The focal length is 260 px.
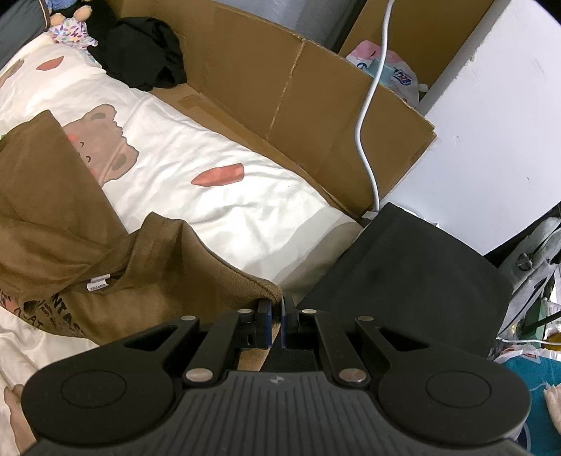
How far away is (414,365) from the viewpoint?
0.055 metres

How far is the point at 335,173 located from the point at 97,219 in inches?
14.45

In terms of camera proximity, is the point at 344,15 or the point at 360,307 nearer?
the point at 360,307

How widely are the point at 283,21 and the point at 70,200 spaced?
49.3 centimetres

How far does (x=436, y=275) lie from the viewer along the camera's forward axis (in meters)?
0.272

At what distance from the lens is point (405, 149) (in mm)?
322

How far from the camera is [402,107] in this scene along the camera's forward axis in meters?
0.286

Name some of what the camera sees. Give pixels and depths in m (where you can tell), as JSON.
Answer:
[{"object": "cardboard box", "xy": [281, 88], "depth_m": 0.390}, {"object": "white cable", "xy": [360, 122]}, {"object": "neck label", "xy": [96, 283]}]

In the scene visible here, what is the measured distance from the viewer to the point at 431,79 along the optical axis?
18.42 inches

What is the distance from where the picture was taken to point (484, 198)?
0.292 m

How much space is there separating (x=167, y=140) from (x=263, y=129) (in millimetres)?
179

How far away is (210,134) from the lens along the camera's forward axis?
42.3 centimetres

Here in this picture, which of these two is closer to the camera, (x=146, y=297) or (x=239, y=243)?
(x=146, y=297)

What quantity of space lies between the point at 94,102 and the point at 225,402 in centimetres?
58.2

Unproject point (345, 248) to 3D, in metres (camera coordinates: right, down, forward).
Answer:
(0.100, 0.016, 0.386)

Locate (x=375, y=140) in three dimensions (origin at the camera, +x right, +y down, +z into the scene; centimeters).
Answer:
(13.9, -14.1, 34.3)

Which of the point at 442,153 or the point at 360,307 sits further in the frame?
the point at 442,153

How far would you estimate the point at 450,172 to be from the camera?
308 mm
